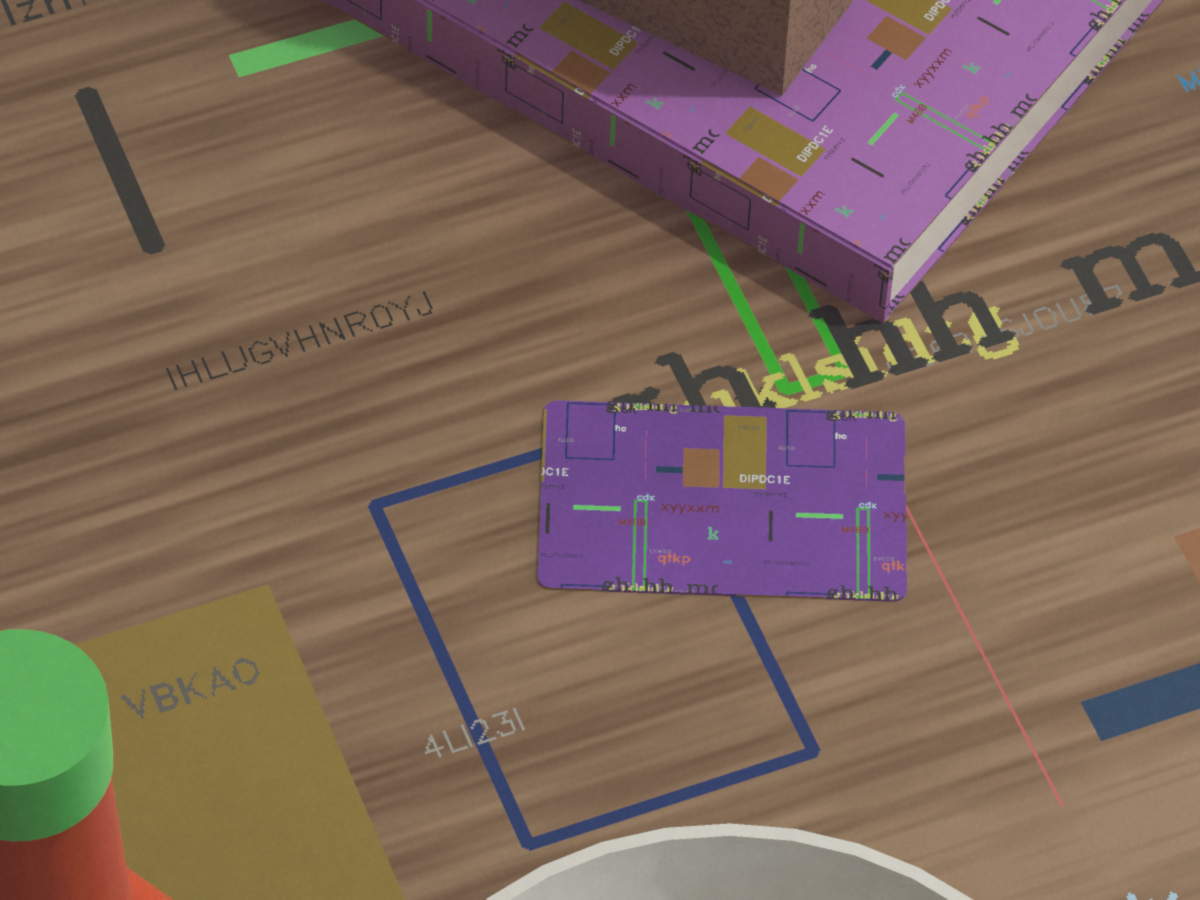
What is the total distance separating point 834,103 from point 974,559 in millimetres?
125

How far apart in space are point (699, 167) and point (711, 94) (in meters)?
0.021

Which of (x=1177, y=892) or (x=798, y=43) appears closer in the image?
(x=1177, y=892)

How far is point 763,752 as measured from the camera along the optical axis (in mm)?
1213

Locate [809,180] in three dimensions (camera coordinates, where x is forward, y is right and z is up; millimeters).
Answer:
(1282, 50, 65)

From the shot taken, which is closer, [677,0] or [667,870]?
[667,870]

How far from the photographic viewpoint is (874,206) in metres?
1.278

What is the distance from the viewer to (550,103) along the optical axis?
1.308 metres

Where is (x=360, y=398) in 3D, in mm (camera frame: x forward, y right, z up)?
(1268, -57, 12)

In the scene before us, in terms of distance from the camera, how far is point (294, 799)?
3.943 ft

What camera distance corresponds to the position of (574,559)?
4.072 ft

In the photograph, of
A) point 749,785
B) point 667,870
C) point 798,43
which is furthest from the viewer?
point 798,43

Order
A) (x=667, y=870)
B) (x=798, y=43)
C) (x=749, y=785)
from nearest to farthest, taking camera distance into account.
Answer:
(x=667, y=870), (x=749, y=785), (x=798, y=43)

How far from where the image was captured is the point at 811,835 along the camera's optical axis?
3.680 feet

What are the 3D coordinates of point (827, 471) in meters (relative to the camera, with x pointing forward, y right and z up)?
(1.258, 0.054, -0.005)

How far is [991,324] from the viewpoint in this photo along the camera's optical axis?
1.286 meters

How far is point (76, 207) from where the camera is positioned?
1.299 m

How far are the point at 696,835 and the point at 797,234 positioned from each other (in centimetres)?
21.0

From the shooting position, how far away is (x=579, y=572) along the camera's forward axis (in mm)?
1239

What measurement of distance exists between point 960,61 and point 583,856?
276 millimetres

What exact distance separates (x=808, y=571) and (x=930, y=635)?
0.107 feet

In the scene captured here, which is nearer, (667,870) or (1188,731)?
(667,870)

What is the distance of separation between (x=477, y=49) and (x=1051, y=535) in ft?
0.626
